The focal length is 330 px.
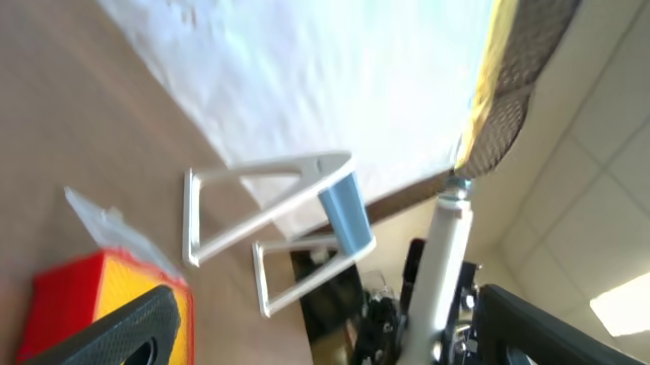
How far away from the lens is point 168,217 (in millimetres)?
465

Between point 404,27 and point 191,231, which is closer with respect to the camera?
point 191,231

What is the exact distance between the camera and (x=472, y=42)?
0.762 metres

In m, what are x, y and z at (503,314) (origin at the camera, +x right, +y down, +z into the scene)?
(0.043, 0.031, 0.077)

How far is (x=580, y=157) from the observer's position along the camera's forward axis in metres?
2.219

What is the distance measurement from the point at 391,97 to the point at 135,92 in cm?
56.8

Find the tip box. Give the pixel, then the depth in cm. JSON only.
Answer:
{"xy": [91, 294], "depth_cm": 23.0}

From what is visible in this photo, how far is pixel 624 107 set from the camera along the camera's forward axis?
1.861 metres

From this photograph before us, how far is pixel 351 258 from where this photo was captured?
0.708 metres

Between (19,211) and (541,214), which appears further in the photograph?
(541,214)

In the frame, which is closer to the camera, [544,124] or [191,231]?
[191,231]

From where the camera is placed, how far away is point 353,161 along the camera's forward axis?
47.9 cm

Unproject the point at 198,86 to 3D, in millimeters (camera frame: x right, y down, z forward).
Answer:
(-228, -185, 626)

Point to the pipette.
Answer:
[441, 265]

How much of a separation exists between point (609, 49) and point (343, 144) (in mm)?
1701

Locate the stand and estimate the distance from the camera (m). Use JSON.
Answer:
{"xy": [348, 215], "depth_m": 0.597}

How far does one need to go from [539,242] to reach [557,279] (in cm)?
34.6

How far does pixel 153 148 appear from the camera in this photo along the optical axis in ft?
1.598

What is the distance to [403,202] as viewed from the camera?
127.6 centimetres

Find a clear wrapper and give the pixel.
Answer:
(102, 219)

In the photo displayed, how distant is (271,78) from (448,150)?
68.3 cm
